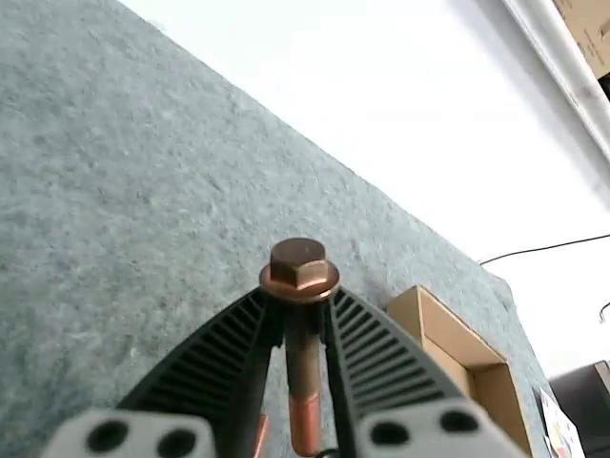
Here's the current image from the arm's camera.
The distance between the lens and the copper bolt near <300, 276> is 10.9 centimeters.
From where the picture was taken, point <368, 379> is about 8.6 centimeters away.
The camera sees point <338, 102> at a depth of 47.3 centimeters.
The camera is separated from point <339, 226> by 45.0 centimeters.
